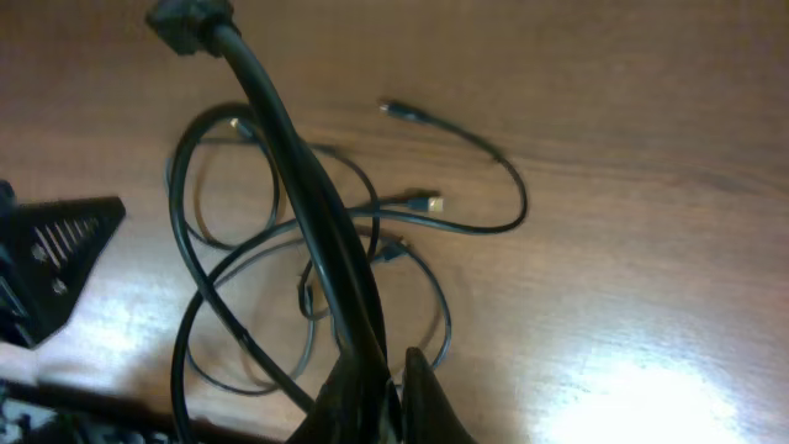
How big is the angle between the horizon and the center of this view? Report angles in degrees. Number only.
79

